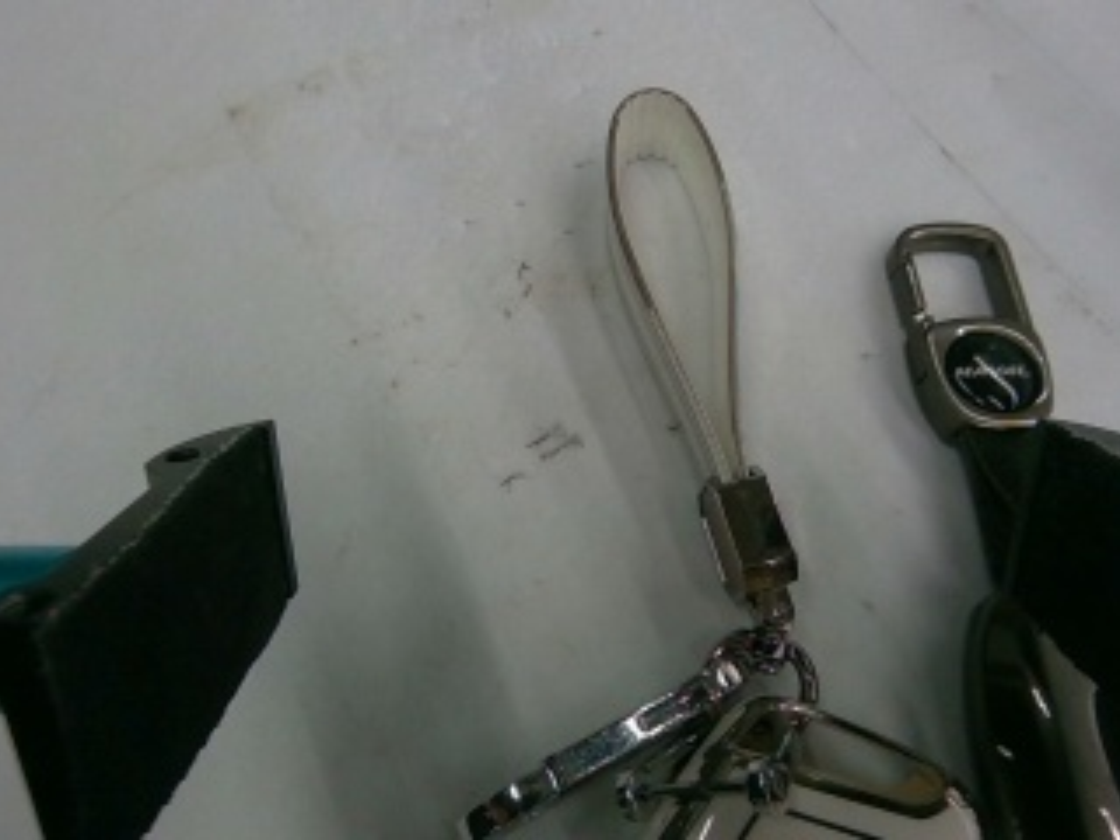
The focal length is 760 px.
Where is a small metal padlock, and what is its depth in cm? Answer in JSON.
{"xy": [978, 358], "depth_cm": 12.7}
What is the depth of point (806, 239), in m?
0.14
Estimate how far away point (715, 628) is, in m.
0.12
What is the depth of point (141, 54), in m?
0.16
